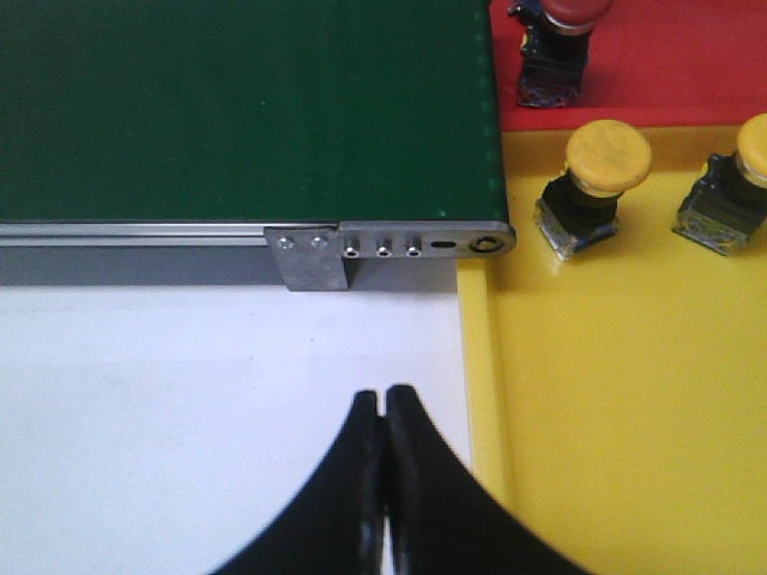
* **width (the yellow button seen at <608, 156>):** 3.7 cm
* **depth reading for the yellow button seen at <608, 156>:** 26.5 cm
* **the yellow tray z-depth:** 30.3 cm
